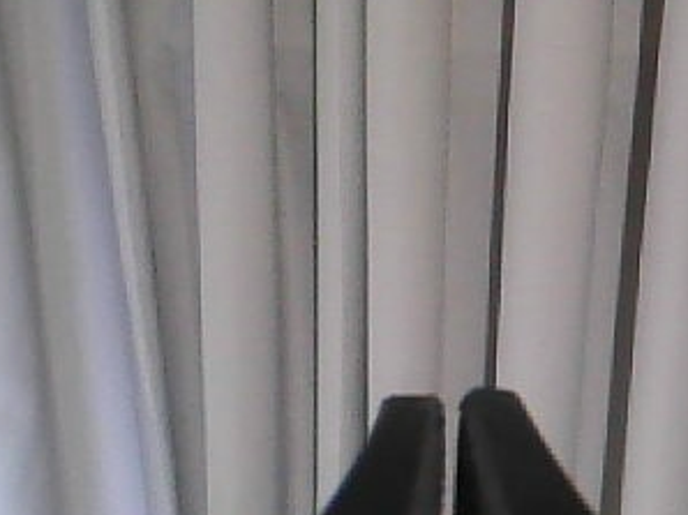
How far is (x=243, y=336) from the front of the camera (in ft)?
3.05

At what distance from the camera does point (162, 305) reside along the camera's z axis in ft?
3.06

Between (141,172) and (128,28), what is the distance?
108 mm

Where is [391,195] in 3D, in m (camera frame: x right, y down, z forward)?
(0.035, -0.046, 0.848)

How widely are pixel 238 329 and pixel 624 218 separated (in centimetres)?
31.9

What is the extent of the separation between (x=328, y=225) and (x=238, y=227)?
0.07m

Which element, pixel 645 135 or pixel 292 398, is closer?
pixel 645 135

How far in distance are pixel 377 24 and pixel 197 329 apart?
0.985 ft

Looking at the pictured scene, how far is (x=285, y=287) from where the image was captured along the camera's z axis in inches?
37.03

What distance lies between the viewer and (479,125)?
0.88 meters

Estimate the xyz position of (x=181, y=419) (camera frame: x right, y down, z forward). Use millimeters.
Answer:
(-132, 132, 968)

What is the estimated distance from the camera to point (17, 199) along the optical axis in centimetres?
85.4

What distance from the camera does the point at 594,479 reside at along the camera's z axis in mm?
978

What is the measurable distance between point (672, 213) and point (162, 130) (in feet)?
1.29

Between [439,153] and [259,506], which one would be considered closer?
[439,153]

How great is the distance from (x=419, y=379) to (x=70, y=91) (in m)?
0.34

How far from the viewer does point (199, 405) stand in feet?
3.16

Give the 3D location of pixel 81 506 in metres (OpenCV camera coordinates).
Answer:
(-0.207, 0.198, 0.956)

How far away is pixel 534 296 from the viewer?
34.63 inches

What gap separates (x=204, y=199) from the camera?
879 mm

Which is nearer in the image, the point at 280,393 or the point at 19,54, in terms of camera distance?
the point at 19,54
